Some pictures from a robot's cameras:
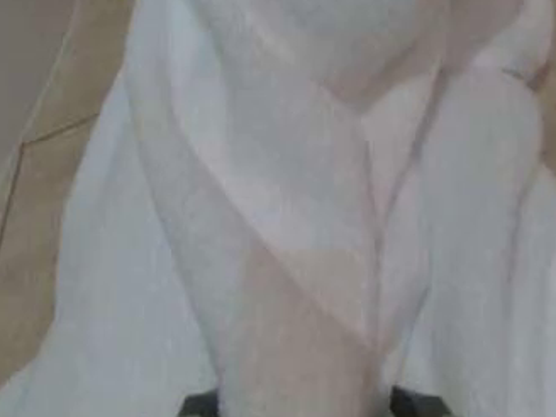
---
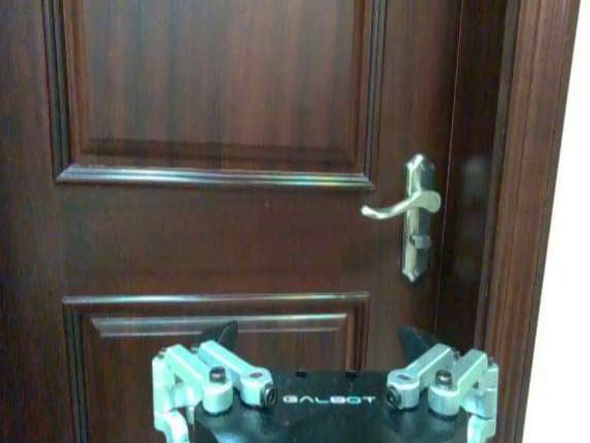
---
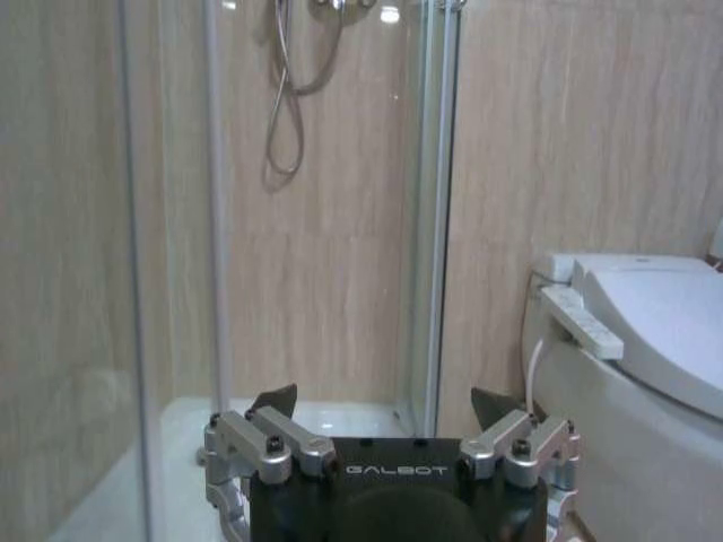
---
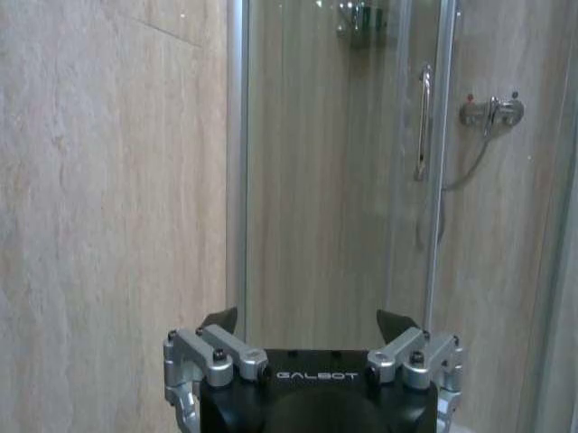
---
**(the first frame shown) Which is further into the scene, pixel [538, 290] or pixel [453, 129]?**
Of pixel [538, 290] and pixel [453, 129], the one sitting further away is pixel [453, 129].

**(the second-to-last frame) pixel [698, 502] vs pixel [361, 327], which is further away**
Of pixel [698, 502] and pixel [361, 327], the one farther from the camera is pixel [361, 327].

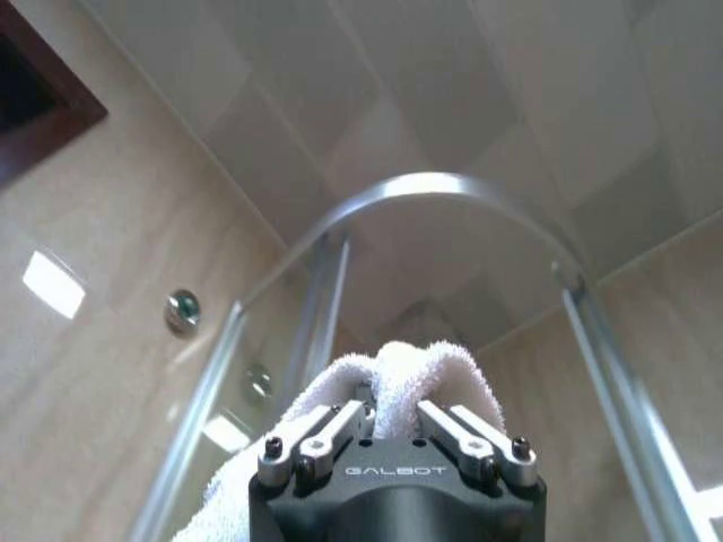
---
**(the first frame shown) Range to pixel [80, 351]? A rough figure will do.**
The depth of pixel [80, 351] is 10 in.

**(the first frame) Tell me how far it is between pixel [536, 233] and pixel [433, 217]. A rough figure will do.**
Pixel [536, 233] and pixel [433, 217] are 2 in apart.

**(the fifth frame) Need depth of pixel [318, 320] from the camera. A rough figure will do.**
The distance from the camera to pixel [318, 320] is 29 in.

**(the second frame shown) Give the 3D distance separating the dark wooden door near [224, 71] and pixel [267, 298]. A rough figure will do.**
A string stretched from the dark wooden door near [224, 71] to pixel [267, 298] would measure 10 in.

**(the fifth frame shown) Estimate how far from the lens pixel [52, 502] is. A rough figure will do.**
Pixel [52, 502] lies at roughly 26 in from the camera.

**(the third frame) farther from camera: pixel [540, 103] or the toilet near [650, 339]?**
Of the pair pixel [540, 103] and the toilet near [650, 339], the one farther out is pixel [540, 103].

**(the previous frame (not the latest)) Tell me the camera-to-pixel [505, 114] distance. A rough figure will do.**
Relative to the camera, pixel [505, 114] sits at a depth of 42 in.

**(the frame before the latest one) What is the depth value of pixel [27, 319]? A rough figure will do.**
Relative to the camera, pixel [27, 319] sits at a depth of 17 in.

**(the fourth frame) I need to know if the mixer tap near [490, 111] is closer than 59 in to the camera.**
Yes

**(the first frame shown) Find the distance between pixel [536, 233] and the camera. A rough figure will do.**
Pixel [536, 233] has a depth from the camera of 10 in.

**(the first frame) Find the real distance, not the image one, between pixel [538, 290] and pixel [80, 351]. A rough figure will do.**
As the crow flies, pixel [538, 290] to pixel [80, 351] is 8 in.

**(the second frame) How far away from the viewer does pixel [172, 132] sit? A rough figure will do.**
The estimated depth of pixel [172, 132] from the camera is 19 in.

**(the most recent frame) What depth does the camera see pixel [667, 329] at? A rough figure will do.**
The depth of pixel [667, 329] is 42 in.

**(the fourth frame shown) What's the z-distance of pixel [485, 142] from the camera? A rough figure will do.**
Pixel [485, 142] appears at a camera distance of 44 in.

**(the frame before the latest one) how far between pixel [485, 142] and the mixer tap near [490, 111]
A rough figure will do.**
A string stretched from pixel [485, 142] to the mixer tap near [490, 111] would measure 3 in.

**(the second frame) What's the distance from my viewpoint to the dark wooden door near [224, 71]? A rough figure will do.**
The estimated depth of the dark wooden door near [224, 71] from the camera is 19 in.

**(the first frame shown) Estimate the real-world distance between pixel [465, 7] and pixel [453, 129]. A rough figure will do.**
The vector from pixel [465, 7] to pixel [453, 129] has a length of 2 in.

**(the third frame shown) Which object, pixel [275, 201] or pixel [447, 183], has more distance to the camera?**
Comparing pixel [275, 201] with pixel [447, 183], the object at greater depth is pixel [275, 201].

